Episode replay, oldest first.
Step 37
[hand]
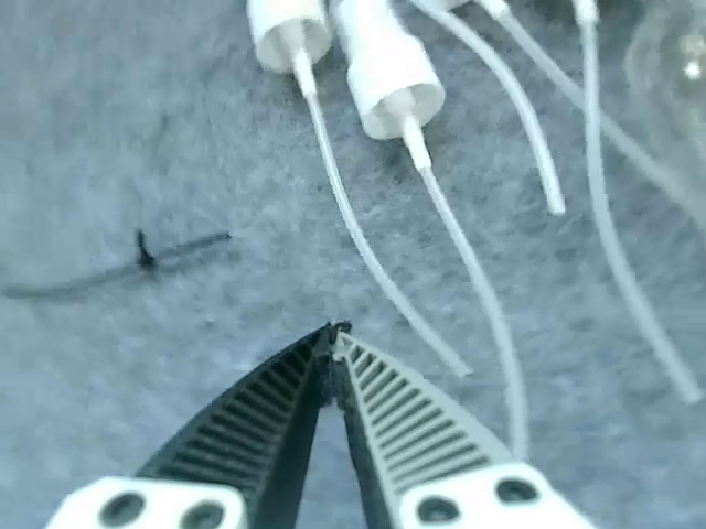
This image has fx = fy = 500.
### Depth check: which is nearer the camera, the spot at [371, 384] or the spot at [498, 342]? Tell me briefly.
I'd say the spot at [371, 384].

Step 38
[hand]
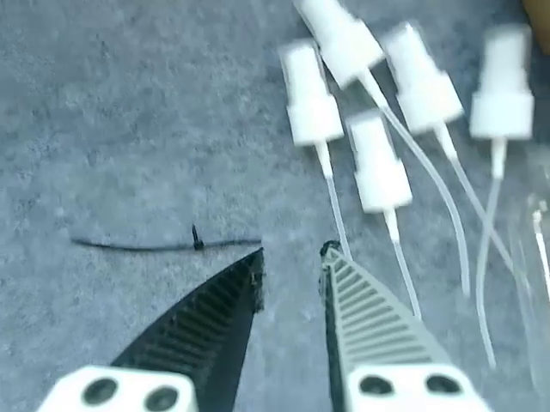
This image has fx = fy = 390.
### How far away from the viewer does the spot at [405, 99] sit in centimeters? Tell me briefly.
I'd say 16.9 centimetres.

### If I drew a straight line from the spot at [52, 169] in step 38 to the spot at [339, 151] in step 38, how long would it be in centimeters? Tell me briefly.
Just about 15.6 centimetres.

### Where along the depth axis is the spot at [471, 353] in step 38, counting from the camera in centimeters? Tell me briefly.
About 20.3 centimetres.

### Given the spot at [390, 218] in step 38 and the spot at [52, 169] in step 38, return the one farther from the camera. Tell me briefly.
That would be the spot at [52, 169] in step 38.

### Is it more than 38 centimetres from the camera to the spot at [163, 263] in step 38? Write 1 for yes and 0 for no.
0

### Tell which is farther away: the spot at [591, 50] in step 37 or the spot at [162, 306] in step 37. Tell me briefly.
That would be the spot at [162, 306] in step 37.

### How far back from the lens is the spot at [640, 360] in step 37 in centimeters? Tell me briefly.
It's 11.7 centimetres away.

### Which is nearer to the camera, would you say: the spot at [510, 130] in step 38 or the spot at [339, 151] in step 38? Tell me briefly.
The spot at [510, 130] in step 38, it seems.

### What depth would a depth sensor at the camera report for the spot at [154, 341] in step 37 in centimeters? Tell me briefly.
It's roughly 17.1 centimetres from the lens.

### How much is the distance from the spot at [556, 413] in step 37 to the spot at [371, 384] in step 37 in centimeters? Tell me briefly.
Roughly 5.0 centimetres.

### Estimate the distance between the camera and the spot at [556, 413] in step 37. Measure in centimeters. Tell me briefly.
About 12.3 centimetres from the camera.

